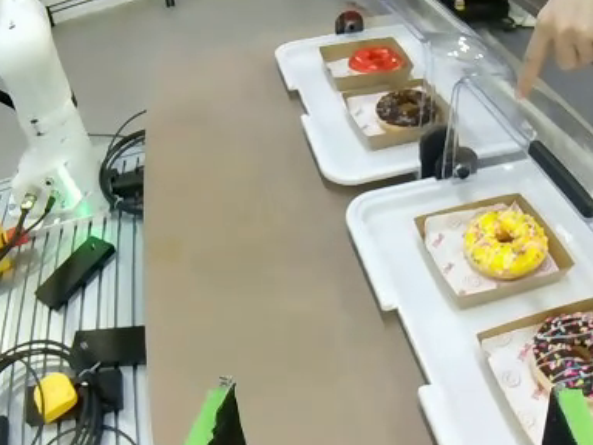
the point at (x=575, y=95) z-depth (mm): 2559
sensor-to-point at (x=68, y=50) distance (mm): 3603
the point at (x=147, y=144) distance to camera (mm): 899
which nearer the point at (x=48, y=232) or the point at (x=359, y=339): point at (x=359, y=339)
the point at (x=521, y=163) range from camera (mm): 705
range the point at (x=521, y=163) to the point at (x=68, y=50) (mm): 3648
camera depth of the point at (x=238, y=240) (mm): 699
